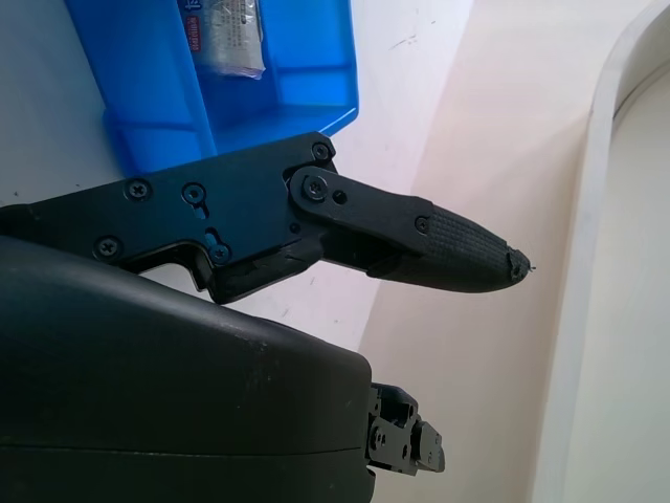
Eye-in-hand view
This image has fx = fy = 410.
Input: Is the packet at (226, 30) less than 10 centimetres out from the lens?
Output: nope
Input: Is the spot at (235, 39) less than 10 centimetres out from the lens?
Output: nope
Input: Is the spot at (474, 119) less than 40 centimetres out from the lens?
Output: nope
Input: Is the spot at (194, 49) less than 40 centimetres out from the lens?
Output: yep
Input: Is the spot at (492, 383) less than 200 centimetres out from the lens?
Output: yep
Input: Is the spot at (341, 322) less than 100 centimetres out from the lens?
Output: yep
